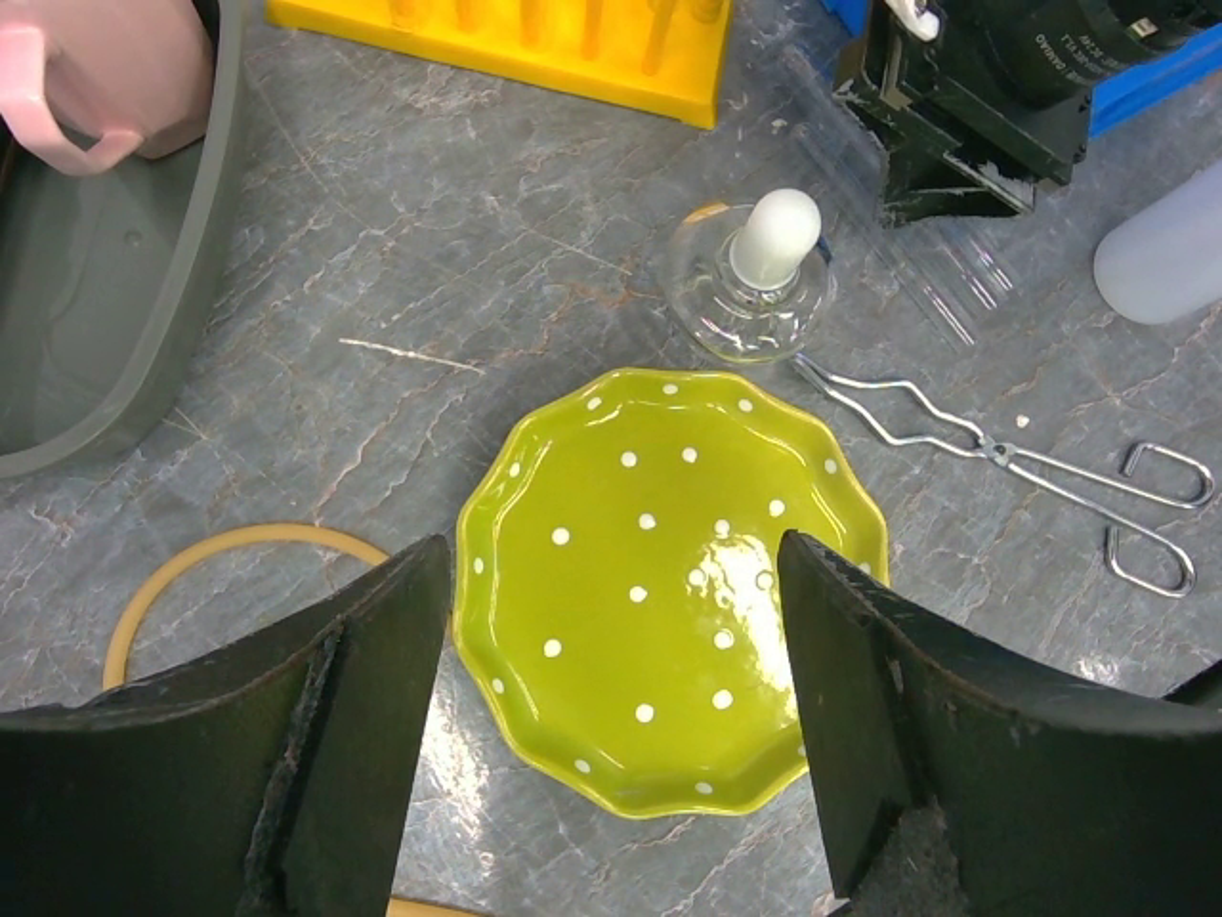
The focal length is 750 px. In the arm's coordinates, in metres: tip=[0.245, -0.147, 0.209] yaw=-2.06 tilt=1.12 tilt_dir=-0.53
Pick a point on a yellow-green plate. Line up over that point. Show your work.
Yellow-green plate: at (621, 639)
Spot straight below the gripper: (578, 604)
Offset right in the picture ≈ 0.020 m
Offset up in the picture ≈ -0.014 m
Picture right, in the arm's axes = (cos(yaw), sin(yaw)) = (cos(-2.06), sin(-2.06)) = (-0.470, -0.883)
Picture up, in the arm's axes = (-sin(yaw), cos(yaw)) = (0.883, -0.470)
Move = offset right × picture right + offset up × picture up = 0.020 × (-0.470, -0.883) + (-0.014) × (0.883, -0.470) = (-0.022, -0.011) m
New position = tip + move = (0.245, -0.147) + (-0.022, -0.011) = (0.223, -0.158) m
Length of the move = √((-0.022)² + (-0.011)²) = 0.025 m
Lined up before the move (within 0.02 m)? 0.025 ≥ 0.02, so no
